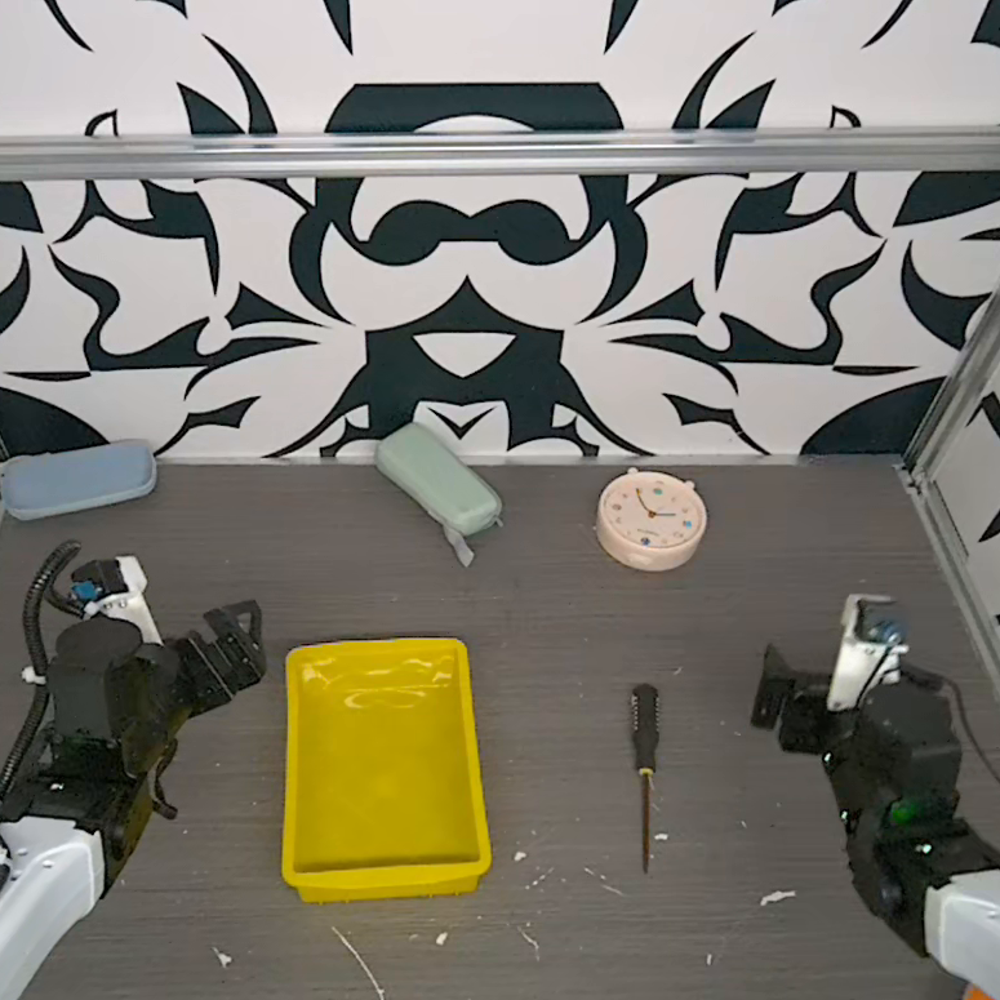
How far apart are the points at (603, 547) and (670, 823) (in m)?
0.338
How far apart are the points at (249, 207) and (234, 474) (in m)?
0.333
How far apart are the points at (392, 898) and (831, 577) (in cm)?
62.3
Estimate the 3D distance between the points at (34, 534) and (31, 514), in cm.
3.2
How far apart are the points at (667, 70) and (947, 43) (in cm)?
25.2
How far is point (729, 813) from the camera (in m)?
0.931
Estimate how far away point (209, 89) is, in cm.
91.9
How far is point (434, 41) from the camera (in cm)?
89.4
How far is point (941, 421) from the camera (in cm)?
119.9
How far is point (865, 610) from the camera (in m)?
0.746
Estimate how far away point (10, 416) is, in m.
1.231
